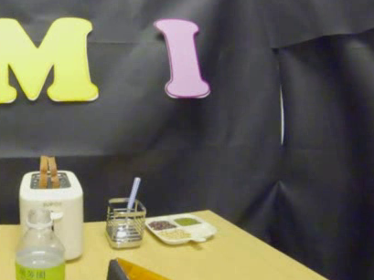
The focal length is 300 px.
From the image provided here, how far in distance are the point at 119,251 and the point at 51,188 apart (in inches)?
9.05

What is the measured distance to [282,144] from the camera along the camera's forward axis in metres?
1.129

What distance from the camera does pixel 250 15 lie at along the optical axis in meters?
1.077

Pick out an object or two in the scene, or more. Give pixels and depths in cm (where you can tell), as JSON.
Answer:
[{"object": "small divided tray", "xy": [181, 229], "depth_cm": 73.7}, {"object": "small glass cup", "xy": [125, 223]}, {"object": "white toaster", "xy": [51, 208]}]

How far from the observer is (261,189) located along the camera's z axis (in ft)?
3.631

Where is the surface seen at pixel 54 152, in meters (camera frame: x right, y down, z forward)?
(-0.362, 0.041, 0.749)

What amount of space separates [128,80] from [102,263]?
23.06 inches

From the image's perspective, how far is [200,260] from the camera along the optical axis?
2.007 ft

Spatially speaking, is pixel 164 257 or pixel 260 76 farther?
pixel 260 76

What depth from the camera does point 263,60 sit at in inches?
43.03

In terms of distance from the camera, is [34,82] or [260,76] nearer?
[34,82]

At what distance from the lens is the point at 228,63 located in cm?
103.2

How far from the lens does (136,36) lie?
0.878 metres

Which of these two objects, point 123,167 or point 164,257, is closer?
point 164,257

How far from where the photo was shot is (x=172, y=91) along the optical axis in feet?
3.027

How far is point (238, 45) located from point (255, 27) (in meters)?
0.147

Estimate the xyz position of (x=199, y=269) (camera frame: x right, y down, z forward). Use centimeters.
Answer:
(5.3, 29.8, 56.8)

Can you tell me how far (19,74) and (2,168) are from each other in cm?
31.2
